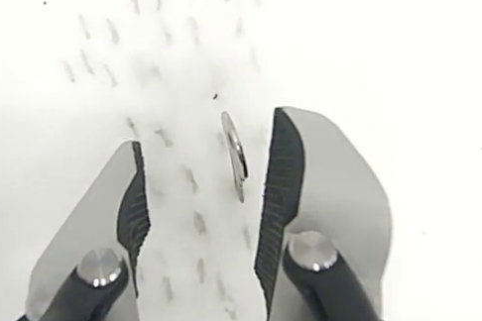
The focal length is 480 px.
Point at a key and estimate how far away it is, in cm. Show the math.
Pixel: (236, 159)
Endpoints: (227, 112), (243, 189)
Size in pixels = √((243 - 227)² + (189 - 112)²) = 79 px
Real size ≈ 2.4 cm
Depth = focal length · real size / size in pixels = 480 · 2.4 / 79 = 14.6 cm
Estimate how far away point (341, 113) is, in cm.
15.2
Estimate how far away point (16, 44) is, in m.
0.14
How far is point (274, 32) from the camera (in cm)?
14.8
